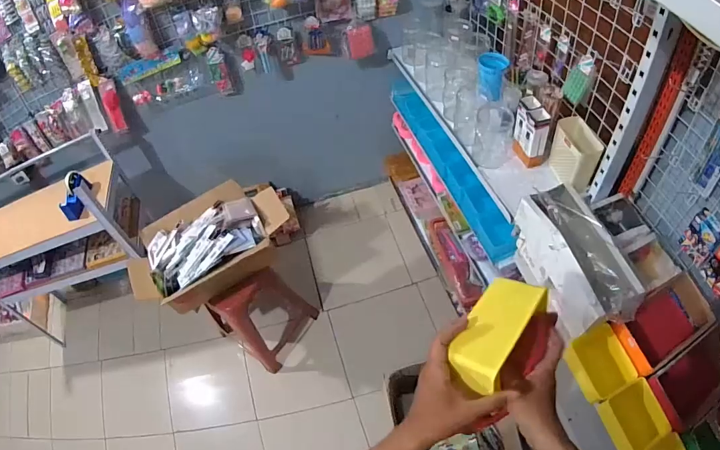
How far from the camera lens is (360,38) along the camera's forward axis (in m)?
1.384

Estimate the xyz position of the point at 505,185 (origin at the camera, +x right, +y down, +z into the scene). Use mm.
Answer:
(353, -93, 957)

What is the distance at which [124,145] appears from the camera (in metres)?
1.400

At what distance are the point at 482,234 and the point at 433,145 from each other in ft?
1.163

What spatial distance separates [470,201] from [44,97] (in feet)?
5.220

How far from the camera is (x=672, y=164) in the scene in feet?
2.580

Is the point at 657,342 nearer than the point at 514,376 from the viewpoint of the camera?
No

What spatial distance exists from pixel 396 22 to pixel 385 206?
859mm

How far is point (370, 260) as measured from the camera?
1852 mm

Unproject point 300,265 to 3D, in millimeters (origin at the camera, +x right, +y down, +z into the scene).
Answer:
(-273, 185, 1868)

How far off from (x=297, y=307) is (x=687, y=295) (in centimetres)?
142.8

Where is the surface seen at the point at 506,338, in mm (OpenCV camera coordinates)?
(166, 136, 447)

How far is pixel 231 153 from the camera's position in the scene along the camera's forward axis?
1.672m

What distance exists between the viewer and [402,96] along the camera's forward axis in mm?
1530

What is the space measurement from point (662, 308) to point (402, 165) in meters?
1.253

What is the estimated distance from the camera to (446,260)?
1.498m

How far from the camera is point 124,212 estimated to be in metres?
1.421

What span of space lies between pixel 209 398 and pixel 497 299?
145.8 centimetres

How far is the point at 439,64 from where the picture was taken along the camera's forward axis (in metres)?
1.159
